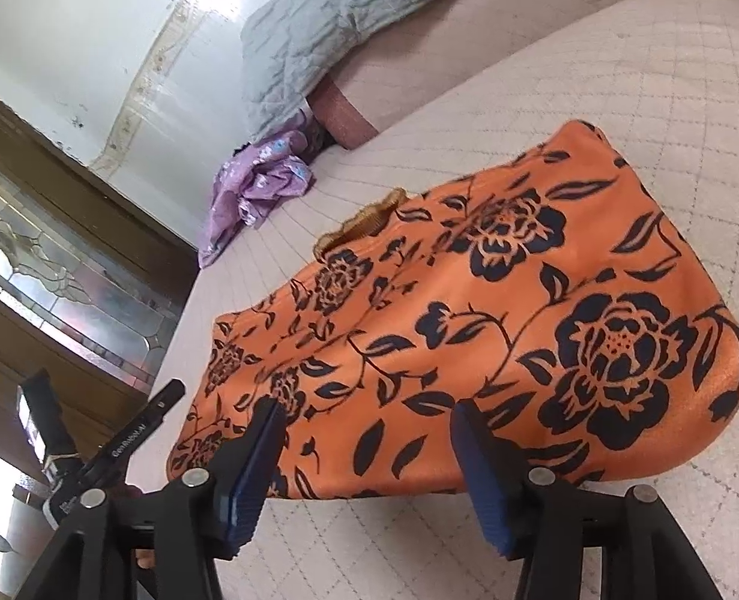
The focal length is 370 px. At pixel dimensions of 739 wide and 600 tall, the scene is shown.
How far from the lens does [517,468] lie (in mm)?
75

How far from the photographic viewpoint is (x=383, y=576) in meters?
0.16

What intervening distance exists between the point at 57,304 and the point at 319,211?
957 mm

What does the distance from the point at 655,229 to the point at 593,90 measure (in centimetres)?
23.6

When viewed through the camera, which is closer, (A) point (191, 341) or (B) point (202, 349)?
(B) point (202, 349)

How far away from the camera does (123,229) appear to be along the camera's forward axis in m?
1.10

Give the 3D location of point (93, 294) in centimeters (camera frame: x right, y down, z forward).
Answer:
(-90.3, -2.3, 96.0)

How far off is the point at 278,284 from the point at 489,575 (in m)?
0.44

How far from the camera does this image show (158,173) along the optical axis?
1.15 metres

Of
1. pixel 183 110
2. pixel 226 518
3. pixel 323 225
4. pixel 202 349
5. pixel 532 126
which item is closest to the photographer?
pixel 226 518

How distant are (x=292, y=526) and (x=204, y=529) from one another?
0.682 ft

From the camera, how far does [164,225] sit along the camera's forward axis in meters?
1.22

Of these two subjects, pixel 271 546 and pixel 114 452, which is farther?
pixel 271 546

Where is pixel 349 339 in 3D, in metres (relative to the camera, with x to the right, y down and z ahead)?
(-0.014, 0.028, 0.254)

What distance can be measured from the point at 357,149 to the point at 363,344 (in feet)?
1.64

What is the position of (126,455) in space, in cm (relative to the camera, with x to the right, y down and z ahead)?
(-17.4, 11.2, 20.6)

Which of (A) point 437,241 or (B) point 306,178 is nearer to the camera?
(A) point 437,241

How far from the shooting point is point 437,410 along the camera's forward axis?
0.18 m

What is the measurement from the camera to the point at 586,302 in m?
0.15

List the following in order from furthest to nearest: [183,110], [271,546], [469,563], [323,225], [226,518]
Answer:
[183,110] → [323,225] → [271,546] → [469,563] → [226,518]

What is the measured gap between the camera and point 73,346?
0.86m

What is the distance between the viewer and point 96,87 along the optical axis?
844 mm

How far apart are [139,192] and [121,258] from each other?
27.8 cm
